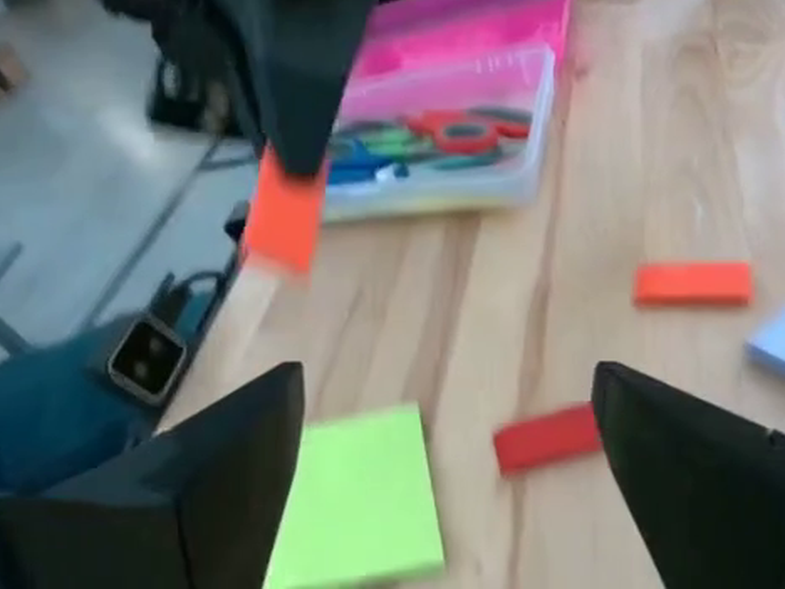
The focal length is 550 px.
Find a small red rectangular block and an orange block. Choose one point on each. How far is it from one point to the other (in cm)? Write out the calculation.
Small red rectangular block: pixel (554, 437), depth ≈ 23.1 cm
Orange block: pixel (700, 284), depth ≈ 24.9 cm
Gap in the image plane ≈ 9.8 cm
Depth gap = 24.9 − 23.1 = 1.8 cm
Distance = √(gap in the image plane² + depth gap²) = √(9.8² + 1.8²) = 10.0 cm
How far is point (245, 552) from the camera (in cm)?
7.7
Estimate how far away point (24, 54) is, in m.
5.102
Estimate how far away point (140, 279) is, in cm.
204.7
